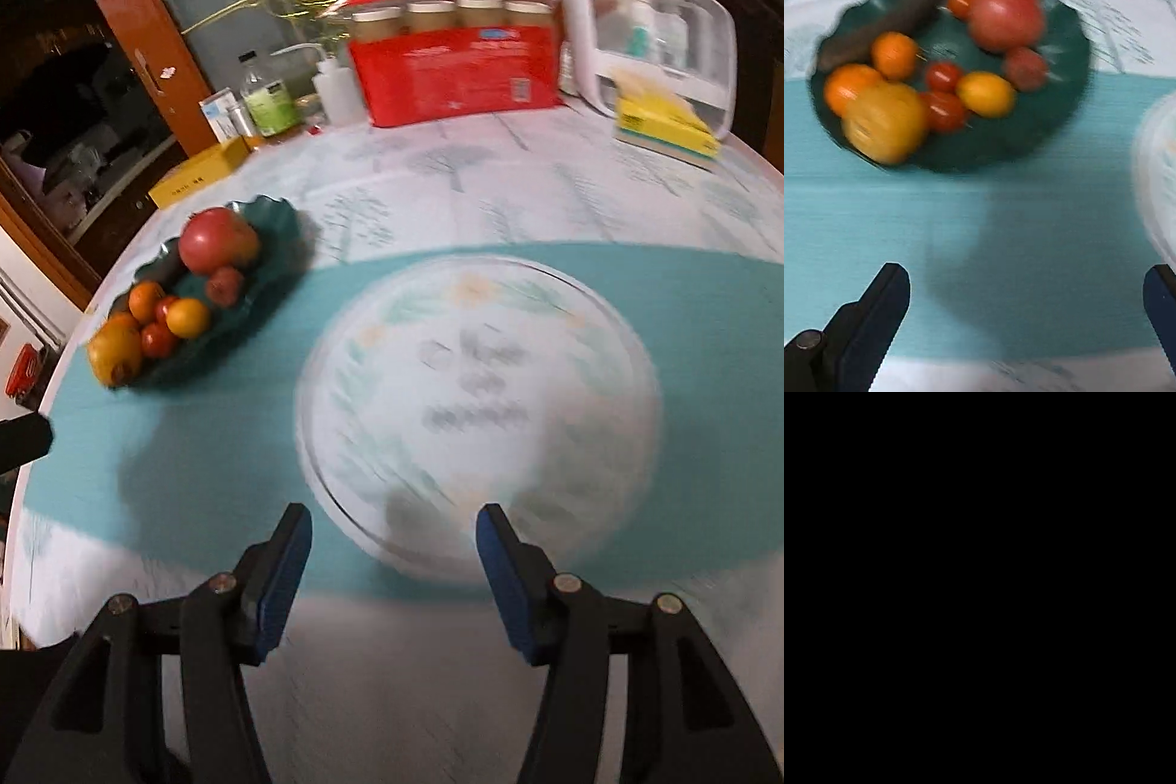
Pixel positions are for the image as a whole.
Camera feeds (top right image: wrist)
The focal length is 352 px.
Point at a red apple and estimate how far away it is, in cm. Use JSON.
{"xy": [1006, 14], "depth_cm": 23.7}
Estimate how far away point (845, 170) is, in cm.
24.0
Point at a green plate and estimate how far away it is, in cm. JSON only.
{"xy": [1059, 110], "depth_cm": 25.0}
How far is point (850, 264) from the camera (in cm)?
21.1
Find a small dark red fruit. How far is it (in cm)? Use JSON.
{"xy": [1026, 68], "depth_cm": 25.5}
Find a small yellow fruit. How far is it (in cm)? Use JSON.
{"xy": [986, 94], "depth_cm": 24.0}
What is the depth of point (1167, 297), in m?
0.094
